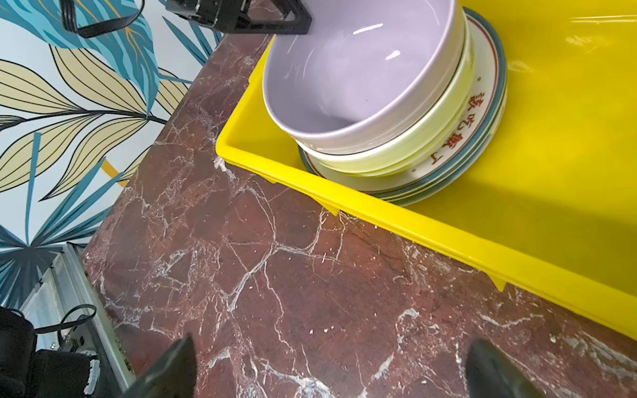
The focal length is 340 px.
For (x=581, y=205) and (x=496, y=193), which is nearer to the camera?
(x=581, y=205)

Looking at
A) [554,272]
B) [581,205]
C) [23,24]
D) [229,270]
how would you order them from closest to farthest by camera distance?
[554,272] → [581,205] → [229,270] → [23,24]

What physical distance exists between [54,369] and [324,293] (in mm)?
326

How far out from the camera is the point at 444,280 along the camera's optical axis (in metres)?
0.27

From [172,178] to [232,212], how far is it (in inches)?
7.04

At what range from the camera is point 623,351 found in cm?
20.1

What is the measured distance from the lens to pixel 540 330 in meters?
0.23

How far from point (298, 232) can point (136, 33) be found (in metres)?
0.53

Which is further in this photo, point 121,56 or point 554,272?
point 121,56

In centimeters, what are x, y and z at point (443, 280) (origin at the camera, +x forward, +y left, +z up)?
(26.9, -9.5, -5.7)

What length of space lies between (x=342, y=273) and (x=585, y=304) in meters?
0.20

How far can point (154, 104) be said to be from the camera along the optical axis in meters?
0.70

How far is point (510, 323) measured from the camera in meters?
0.24

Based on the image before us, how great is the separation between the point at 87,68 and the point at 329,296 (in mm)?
588

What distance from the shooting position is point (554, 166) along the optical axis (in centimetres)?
24.7

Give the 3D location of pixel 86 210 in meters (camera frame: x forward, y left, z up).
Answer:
(0.686, 0.450, -0.017)

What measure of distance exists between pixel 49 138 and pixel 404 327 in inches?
25.85

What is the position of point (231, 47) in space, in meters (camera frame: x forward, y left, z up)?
(0.630, 0.164, 0.270)

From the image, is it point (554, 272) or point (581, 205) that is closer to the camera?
point (554, 272)

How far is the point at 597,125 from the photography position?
9.42 inches

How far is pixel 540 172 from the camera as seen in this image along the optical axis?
25.1 cm

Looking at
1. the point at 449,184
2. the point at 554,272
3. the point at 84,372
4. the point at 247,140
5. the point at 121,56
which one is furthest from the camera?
the point at 121,56

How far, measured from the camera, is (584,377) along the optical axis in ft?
0.68
